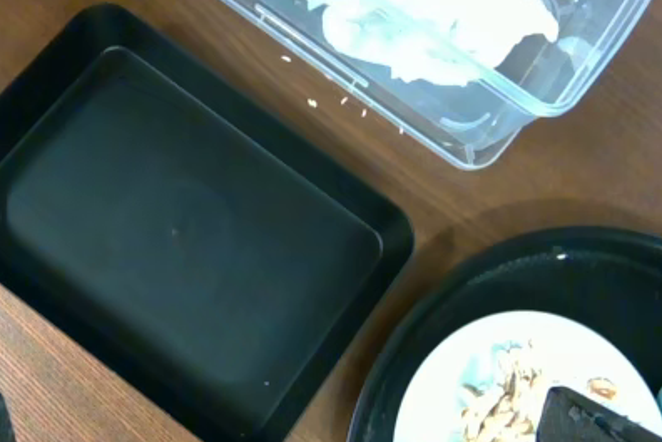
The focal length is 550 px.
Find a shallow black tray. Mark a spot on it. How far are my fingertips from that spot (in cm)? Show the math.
Where the fingertips would meet: pixel (275, 419), depth: about 9.5 cm
Shallow black tray: pixel (203, 250), depth: about 37.4 cm
Forward = object depth - fingertip depth = 37.4 - 9.5 = 27.9 cm
Right of the fingertips: about -5.2 cm
Down from the fingertips: about -1.8 cm
Distance = sqrt(forward^2 + right^2 + down^2) = sqrt(27.9^2 + (-5.2)^2 + (-1.8)^2) = 28.4 cm
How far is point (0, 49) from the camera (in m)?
0.394
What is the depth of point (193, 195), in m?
0.381
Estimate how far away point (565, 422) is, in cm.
8.7
